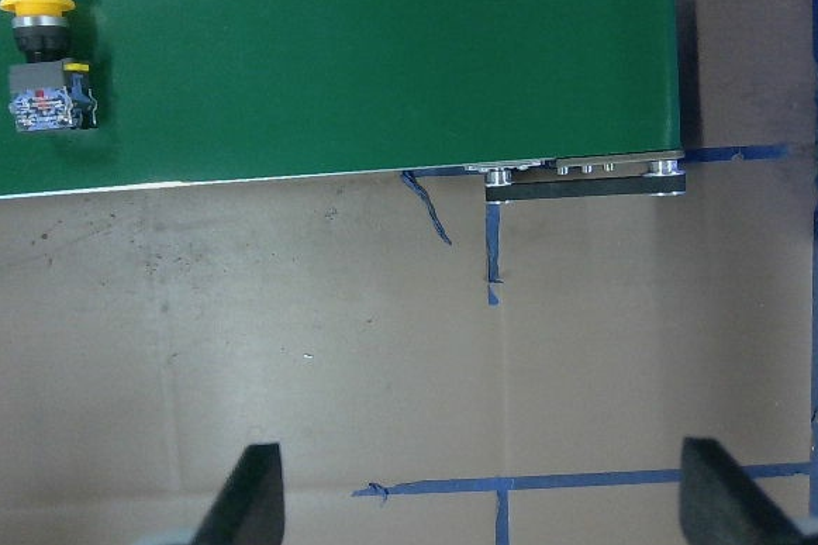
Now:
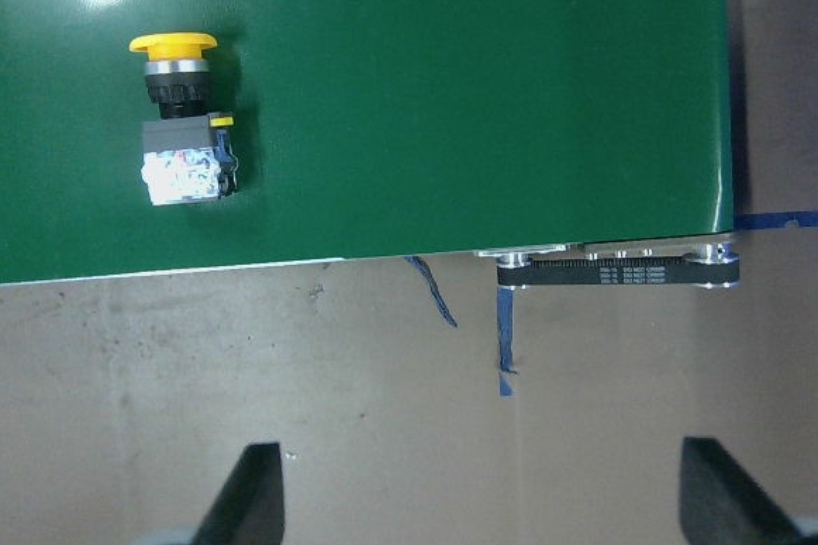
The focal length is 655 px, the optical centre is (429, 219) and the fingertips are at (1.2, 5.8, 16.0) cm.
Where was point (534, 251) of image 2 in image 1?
[512, 166]
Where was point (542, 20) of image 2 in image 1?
out of view
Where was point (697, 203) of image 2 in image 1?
[649, 123]
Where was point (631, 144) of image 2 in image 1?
[593, 74]
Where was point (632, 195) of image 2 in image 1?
[595, 117]
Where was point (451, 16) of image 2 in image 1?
out of view
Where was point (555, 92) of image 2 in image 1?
[527, 30]
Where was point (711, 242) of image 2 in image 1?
[662, 159]
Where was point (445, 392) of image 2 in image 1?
[441, 301]
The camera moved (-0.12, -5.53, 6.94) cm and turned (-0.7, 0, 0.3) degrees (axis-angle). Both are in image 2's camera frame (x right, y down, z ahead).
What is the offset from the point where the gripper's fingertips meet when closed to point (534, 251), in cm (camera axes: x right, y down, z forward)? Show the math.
In image 1: (512, 166)
Lens distortion: small
Corrected for the turn = (512, 166) rotated by (0.7, 0, -0.3) degrees = (512, 158)
Parallax in y = 158 - 251 = -93 px
Pixels from centre = 158 - 219 = -61 px
Depth = (focal length × move down - pixels from centre × move ahead) / parallax = (655 × (-5.53) - (-61) × 6.94) / (-93) = (-3622.15 - (-423.34)) / (-93) = -3198.81 / (-93) = 34.4 cm
Right of the camera = (x - centre x) × depth / focal length = (534 - 429) × 34.4 / 655 = 5.5 cm
Down from the camera = (y - centre y) × depth / focal length = (251 - 219) × 34.4 / 655 = 1.7 cm
From the fingertips = (right, down, depth) - fingertips = (5.5, 1.7, 34.4) - (1.2, 5.8, 16.0) = (4.3, -4.1, 18.4) cm
Is that point where the fingertips would close? no
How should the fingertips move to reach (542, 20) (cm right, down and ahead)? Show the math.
In image 1: out of view, so can't triangulate
Depth by eye ≈ 32.6 cm
Right of the camera = (x - centre x) × depth / focal length = (542 - 429) × 32.6 / 655 = 5.6 cm
Down from the camera = (y - centre y) × depth / focal length = (20 - 219) × 32.6 / 655 = -9.9 cm
From the fingertips = (right, down, depth) - fingertips = (5.6, -9.9, 32.6) - (1.2, 5.8, 16.0) = (4.4, -15.7, 16.6) cm
Is that point where the fingertips would close? no
